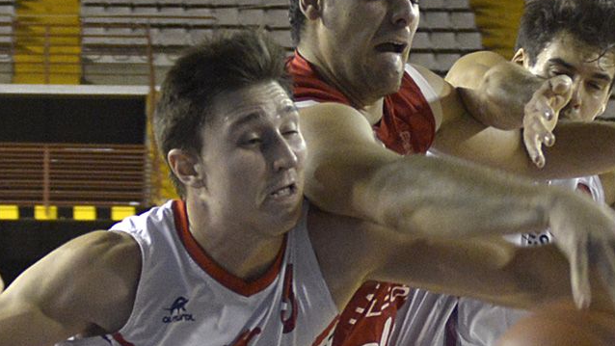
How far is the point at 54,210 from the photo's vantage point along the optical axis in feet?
44.6

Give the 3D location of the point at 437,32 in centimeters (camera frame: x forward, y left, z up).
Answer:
(1832, -191, 207)

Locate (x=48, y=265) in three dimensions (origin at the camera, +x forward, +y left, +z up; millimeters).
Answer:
(2221, 458, -164)

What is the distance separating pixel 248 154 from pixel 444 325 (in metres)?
1.16

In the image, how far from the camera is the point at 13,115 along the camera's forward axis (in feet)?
52.6

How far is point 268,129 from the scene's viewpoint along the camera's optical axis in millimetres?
2279

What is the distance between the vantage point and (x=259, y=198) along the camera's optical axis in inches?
88.9

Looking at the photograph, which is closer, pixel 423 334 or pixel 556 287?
pixel 556 287

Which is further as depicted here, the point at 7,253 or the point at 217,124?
the point at 7,253

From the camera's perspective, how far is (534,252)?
2473 mm

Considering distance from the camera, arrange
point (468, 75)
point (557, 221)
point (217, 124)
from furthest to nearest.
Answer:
point (468, 75) > point (217, 124) > point (557, 221)

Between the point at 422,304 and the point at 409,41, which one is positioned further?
the point at 422,304

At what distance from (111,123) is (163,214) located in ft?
46.2

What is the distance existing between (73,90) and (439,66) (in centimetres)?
534

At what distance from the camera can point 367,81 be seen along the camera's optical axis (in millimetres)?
2680

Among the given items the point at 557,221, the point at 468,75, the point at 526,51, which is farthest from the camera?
the point at 526,51

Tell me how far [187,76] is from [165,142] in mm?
136

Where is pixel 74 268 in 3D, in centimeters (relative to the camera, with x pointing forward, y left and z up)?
(220, 41, -17)

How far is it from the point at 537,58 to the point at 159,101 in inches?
61.4

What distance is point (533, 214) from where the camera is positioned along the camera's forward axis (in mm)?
1803

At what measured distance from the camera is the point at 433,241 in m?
2.44

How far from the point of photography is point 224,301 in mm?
2273

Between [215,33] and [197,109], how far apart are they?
0.29 m
